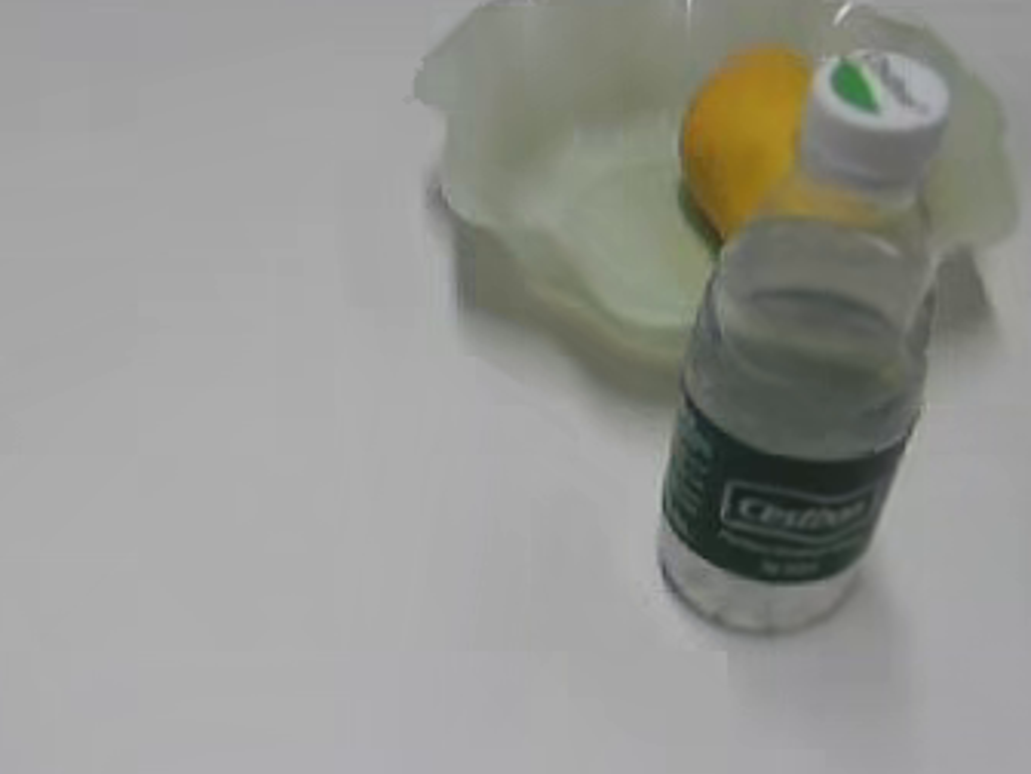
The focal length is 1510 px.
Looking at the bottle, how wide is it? 57 millimetres.
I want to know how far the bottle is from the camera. 363 millimetres.
